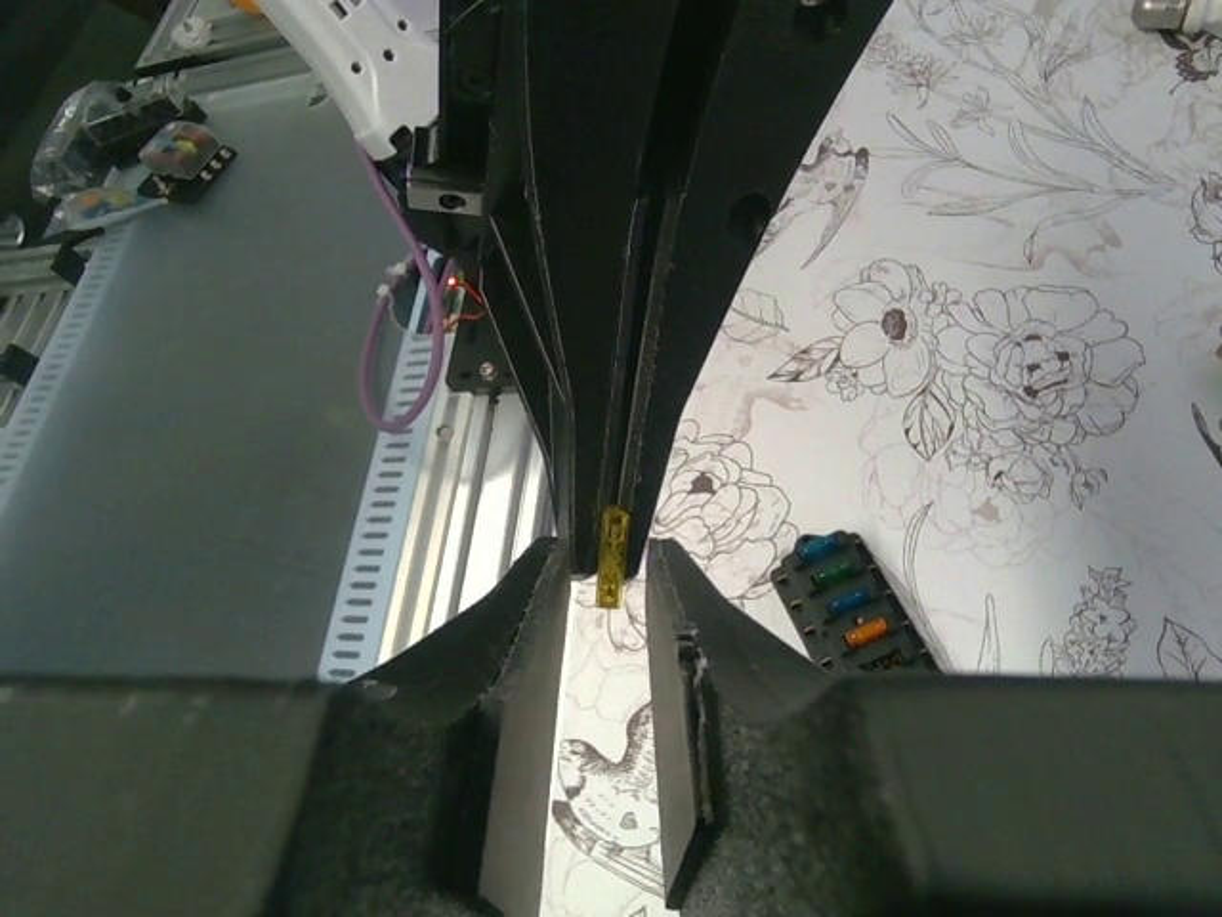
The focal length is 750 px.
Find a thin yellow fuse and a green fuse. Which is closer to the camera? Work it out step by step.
Thin yellow fuse: pixel (613, 545), depth ≈ 15.3 cm
Green fuse: pixel (846, 568), depth ≈ 36.6 cm
Comparison: 15.3 < 36.6
Closer to the camera: thin yellow fuse
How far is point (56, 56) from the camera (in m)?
0.935
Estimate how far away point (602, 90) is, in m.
0.112
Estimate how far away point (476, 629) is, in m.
0.094
